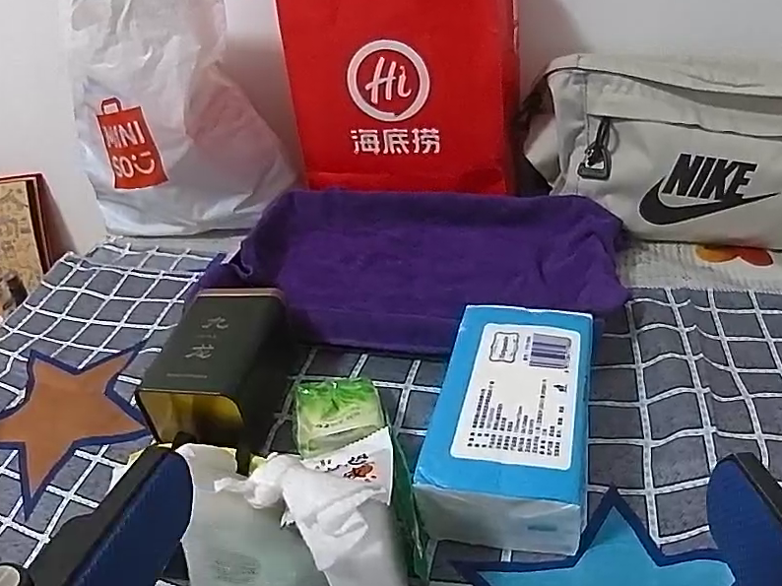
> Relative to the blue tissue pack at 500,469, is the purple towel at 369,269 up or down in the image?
up
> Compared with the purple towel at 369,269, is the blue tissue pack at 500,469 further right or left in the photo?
right
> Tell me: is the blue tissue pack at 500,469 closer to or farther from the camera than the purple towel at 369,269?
closer
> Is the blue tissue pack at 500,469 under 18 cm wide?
yes
